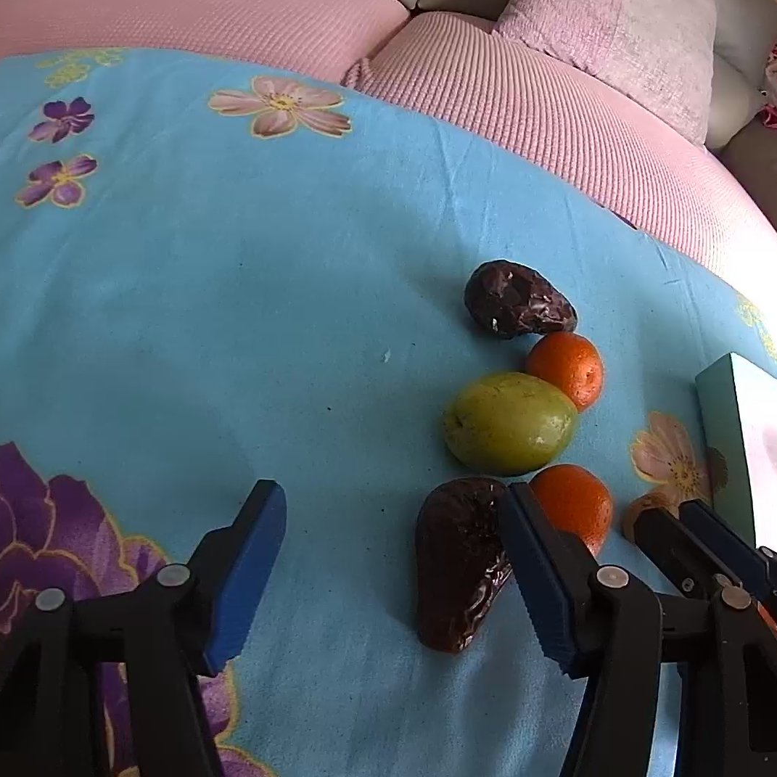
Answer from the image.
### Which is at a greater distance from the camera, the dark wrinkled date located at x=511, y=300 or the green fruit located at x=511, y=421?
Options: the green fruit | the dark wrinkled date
the dark wrinkled date

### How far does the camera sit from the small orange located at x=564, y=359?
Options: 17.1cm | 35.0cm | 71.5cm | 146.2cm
17.1cm

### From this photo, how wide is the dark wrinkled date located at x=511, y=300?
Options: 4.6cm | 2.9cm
2.9cm

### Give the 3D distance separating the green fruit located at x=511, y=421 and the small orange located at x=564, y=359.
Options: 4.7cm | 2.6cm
4.7cm

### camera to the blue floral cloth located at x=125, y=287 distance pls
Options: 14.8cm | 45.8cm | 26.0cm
14.8cm

